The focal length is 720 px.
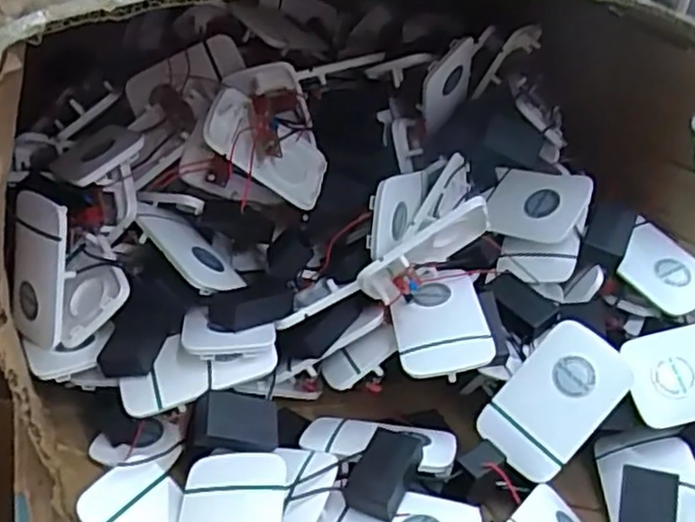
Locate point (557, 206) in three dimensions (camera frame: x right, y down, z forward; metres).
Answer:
(0.152, -0.040, 0.519)

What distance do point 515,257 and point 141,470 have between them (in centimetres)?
29.9

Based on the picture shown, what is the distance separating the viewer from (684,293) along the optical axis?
506 mm

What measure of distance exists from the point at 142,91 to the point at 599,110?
0.37m

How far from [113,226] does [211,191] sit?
7.7 centimetres

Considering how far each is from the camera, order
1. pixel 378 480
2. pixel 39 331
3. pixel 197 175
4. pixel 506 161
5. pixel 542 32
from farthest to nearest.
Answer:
pixel 542 32 → pixel 506 161 → pixel 197 175 → pixel 39 331 → pixel 378 480

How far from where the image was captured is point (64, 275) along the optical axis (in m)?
0.45

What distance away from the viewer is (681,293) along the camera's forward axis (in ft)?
1.66

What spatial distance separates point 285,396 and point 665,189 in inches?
12.45

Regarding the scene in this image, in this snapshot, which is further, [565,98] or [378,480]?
[565,98]

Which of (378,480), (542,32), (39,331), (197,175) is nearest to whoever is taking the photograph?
(378,480)

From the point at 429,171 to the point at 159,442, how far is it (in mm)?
267

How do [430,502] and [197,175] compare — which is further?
[197,175]

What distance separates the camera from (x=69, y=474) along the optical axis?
44.5cm

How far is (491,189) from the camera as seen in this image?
1.851 feet

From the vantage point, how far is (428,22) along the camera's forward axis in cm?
72.1

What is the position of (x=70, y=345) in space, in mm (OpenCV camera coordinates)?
(-175, 53, 452)

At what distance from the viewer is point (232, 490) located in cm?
39.2

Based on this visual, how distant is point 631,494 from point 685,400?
0.08 metres

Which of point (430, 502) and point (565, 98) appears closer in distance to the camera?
point (430, 502)

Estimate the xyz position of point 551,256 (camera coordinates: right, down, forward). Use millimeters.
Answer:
(147, -4, 517)

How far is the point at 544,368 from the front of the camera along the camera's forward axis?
1.517 ft

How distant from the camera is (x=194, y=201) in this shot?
492mm
